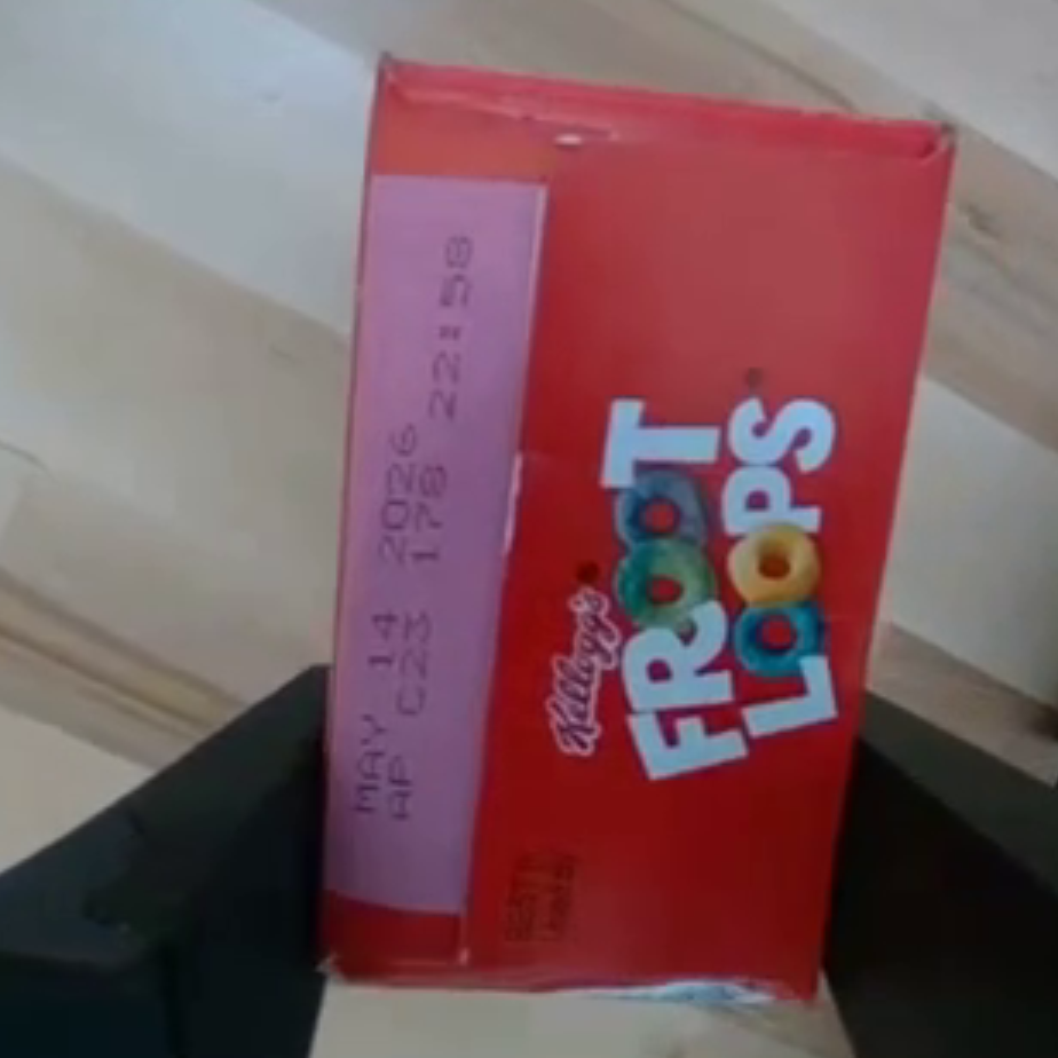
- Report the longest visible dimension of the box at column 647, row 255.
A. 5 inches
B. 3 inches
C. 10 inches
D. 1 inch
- B
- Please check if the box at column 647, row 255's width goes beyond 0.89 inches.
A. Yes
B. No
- A
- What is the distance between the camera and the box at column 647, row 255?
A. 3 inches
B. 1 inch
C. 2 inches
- A
